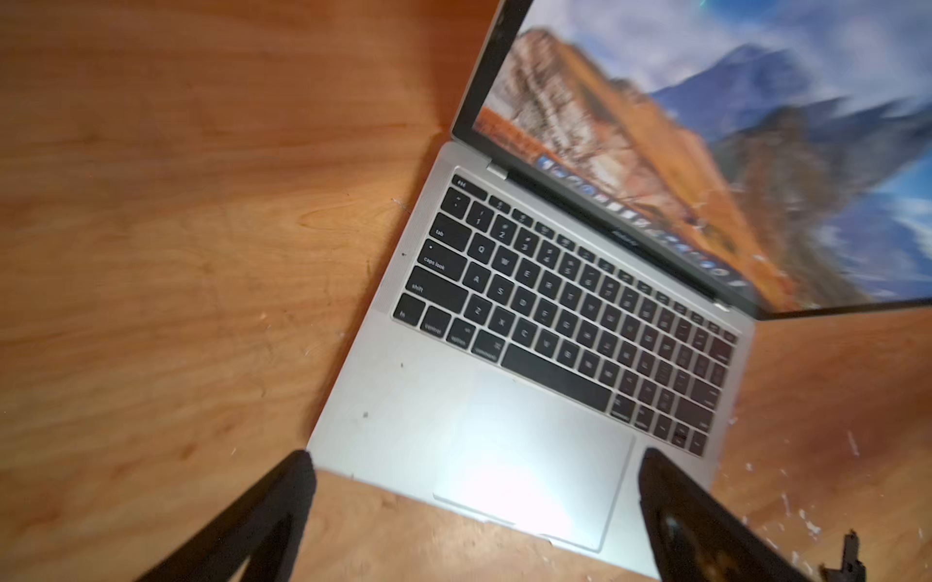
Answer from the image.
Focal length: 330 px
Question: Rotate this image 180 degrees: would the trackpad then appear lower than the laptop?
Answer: no

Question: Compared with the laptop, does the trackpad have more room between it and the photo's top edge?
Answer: yes

